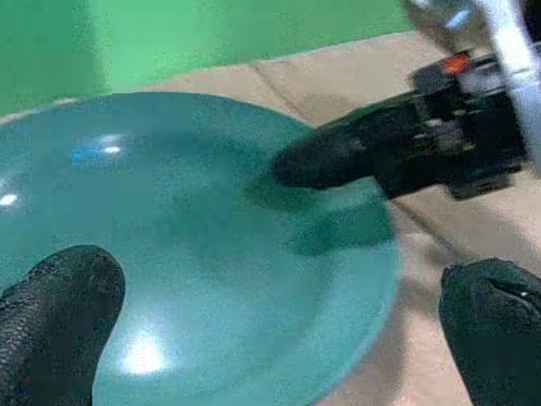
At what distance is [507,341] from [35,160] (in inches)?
10.05

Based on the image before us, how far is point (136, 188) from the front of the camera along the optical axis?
0.898 feet

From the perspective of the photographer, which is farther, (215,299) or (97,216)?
(97,216)

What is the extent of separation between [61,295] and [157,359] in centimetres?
13.0

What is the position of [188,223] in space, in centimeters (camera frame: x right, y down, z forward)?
(-4.1, 1.1, 25.5)

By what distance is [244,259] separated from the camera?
0.239 metres

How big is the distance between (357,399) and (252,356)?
43 millimetres

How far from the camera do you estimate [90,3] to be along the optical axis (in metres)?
0.343

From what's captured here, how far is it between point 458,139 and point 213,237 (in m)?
0.117

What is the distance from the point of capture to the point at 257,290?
226 mm

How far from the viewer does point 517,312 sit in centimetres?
7.7

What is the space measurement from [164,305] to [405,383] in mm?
103

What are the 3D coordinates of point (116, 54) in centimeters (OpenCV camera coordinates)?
(-11.1, -10.7, 37.2)

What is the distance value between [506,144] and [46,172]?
22.0cm

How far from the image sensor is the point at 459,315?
0.093 metres

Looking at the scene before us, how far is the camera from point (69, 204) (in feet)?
0.856

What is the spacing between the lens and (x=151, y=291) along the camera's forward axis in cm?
22.2

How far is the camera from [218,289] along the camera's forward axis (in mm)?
225

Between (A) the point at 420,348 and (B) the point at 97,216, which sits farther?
(B) the point at 97,216

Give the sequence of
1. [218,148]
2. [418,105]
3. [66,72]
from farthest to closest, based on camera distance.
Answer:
[66,72]
[218,148]
[418,105]

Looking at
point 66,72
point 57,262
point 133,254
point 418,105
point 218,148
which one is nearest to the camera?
point 57,262

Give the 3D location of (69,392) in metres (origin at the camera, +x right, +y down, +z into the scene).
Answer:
(-0.030, 0.028, 0.074)

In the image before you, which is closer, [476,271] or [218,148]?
[476,271]
